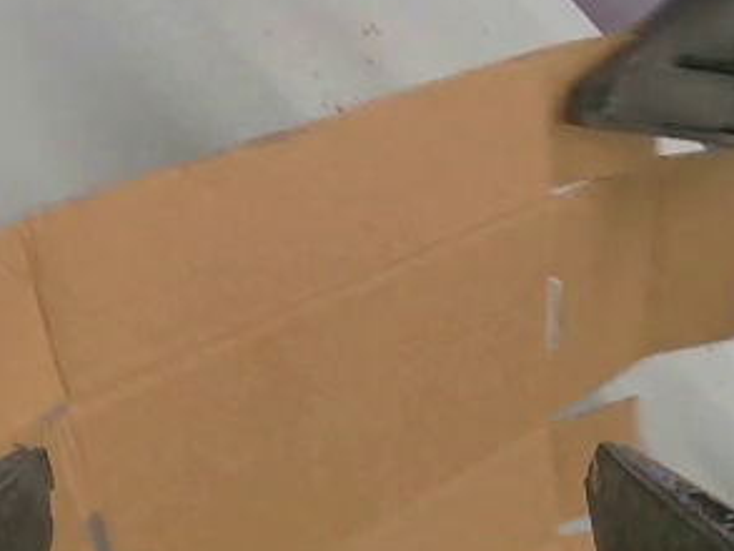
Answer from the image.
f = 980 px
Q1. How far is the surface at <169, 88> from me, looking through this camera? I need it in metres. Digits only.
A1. 0.484

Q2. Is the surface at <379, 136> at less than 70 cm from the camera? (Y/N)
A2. Y.

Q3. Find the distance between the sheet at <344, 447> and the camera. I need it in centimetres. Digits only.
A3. 30.2

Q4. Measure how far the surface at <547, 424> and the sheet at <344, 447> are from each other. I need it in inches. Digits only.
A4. 3.8

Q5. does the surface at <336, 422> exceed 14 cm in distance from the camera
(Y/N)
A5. Y.

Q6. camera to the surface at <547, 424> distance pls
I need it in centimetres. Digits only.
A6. 36.5

